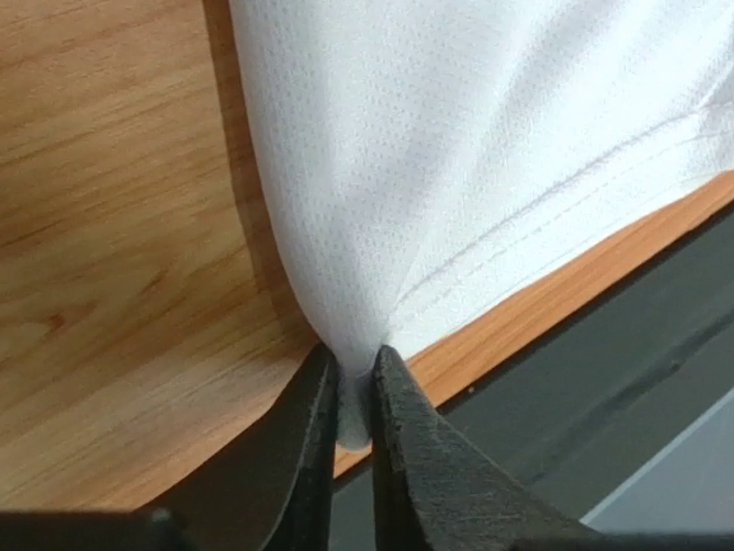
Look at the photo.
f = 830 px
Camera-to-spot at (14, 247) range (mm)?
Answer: Maybe 102 millimeters.
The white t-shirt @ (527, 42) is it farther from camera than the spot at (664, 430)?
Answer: No
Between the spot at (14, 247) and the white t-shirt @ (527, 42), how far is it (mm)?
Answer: Roughly 88 millimeters.
